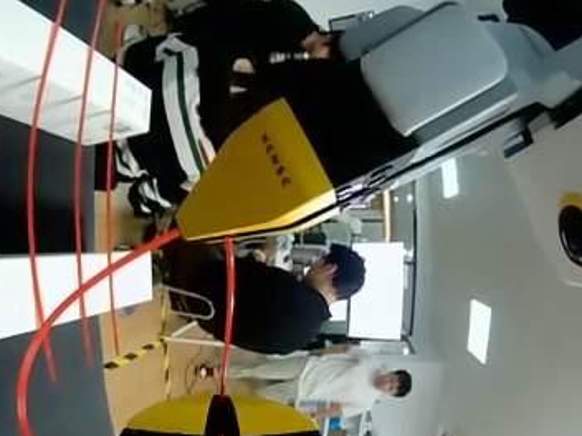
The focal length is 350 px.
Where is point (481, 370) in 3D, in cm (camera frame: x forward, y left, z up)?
(292.6, -202.7, -146.1)

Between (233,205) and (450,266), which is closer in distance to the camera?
(233,205)

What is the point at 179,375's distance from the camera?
7.095 ft

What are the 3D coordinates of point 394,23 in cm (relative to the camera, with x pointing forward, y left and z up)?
(8.0, -3.0, 5.1)

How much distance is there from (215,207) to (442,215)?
5.127 meters

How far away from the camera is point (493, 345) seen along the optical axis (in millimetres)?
2779

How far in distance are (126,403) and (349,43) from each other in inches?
78.65

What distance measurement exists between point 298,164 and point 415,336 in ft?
19.633

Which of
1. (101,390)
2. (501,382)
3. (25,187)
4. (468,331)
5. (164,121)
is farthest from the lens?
(468,331)

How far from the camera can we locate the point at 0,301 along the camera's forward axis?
7.19 inches

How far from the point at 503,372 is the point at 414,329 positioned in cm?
305.9

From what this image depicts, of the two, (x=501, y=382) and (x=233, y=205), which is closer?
(x=233, y=205)

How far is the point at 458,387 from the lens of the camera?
343.6 centimetres

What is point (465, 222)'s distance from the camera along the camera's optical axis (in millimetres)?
3858

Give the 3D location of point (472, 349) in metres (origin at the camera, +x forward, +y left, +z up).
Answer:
(3.319, -2.086, -1.374)

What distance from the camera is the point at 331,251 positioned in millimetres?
1389

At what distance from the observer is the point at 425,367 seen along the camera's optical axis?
4.215 m

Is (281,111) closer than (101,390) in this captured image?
Yes

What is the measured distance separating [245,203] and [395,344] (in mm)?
6015

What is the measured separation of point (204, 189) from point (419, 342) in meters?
5.801

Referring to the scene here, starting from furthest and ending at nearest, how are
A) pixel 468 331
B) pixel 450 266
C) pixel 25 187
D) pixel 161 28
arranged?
pixel 450 266 → pixel 468 331 → pixel 161 28 → pixel 25 187

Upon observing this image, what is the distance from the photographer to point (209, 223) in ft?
0.314

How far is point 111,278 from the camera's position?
1.034 ft
